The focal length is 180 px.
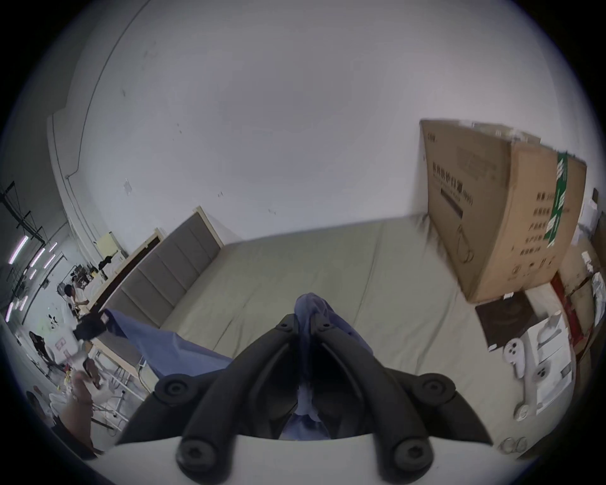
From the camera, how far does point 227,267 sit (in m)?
1.088

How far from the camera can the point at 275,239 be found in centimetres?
117.7

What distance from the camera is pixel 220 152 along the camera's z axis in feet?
3.106

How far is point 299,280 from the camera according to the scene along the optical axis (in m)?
0.789

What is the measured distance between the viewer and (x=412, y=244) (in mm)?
714

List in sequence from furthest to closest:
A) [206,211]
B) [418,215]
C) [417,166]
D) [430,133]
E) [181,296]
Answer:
[206,211] → [181,296] → [418,215] → [417,166] → [430,133]

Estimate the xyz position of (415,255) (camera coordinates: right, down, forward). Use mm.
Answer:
(474, 55, 659)

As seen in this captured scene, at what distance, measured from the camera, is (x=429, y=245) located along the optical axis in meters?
0.673

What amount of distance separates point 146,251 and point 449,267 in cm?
237.1

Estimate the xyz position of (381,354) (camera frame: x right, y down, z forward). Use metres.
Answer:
(0.225, 0.318, 0.416)

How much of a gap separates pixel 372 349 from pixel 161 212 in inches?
79.05

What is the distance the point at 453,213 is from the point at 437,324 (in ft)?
1.343

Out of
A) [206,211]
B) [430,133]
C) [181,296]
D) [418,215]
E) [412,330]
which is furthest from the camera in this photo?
[206,211]

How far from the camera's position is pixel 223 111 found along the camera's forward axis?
0.775 metres

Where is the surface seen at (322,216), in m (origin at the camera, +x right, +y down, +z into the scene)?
(0.119, -0.156, 1.060)

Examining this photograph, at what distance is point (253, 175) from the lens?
1.001 metres

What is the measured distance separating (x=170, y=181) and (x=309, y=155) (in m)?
1.170

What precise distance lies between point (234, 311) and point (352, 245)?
0.640 metres

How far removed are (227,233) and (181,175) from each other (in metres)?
0.599

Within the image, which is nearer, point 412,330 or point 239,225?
point 412,330

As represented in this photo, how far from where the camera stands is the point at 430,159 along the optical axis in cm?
64.9

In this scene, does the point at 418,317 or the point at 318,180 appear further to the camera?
the point at 318,180

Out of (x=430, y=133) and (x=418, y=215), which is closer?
(x=430, y=133)
